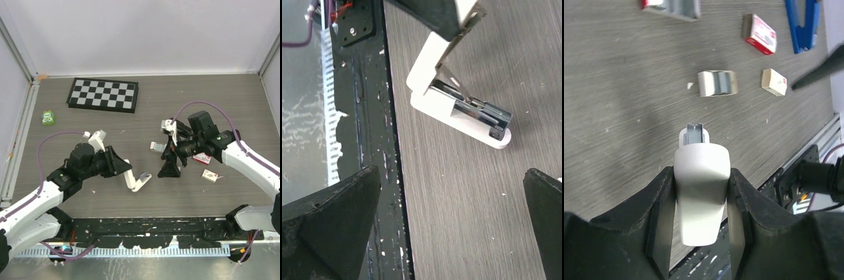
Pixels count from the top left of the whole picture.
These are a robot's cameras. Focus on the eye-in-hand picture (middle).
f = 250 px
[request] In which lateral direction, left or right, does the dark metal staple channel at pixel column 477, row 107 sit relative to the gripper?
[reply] Right
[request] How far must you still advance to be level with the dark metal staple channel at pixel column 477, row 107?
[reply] 9.1 centimeters
